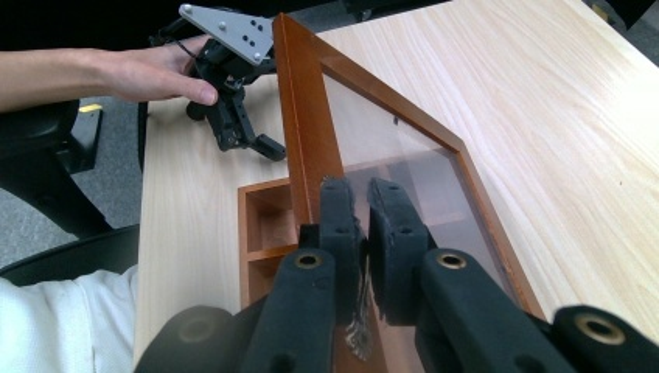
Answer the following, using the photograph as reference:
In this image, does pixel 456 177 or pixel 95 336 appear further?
pixel 95 336

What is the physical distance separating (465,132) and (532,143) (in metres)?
0.067

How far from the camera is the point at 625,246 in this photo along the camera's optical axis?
0.290 meters

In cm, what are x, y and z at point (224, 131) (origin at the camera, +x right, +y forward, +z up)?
(-10.0, 32.3, 5.2)

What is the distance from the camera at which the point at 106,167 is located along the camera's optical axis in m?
1.234

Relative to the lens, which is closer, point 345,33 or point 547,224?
point 547,224

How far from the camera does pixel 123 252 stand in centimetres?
48.9

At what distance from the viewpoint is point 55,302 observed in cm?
38.6

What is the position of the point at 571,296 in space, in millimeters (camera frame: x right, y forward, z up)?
(199, 275, -90)

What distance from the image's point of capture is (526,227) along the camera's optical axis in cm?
30.8

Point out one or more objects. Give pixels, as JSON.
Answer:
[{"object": "glass-paned lid", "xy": [389, 156]}]

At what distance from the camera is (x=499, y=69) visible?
0.408 metres

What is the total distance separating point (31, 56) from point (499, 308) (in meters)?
0.441

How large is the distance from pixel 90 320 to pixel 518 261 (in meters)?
0.438

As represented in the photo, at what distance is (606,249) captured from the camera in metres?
0.290

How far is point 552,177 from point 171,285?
0.380 m

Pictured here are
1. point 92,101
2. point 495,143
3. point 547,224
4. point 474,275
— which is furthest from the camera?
point 92,101

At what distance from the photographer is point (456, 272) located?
67mm
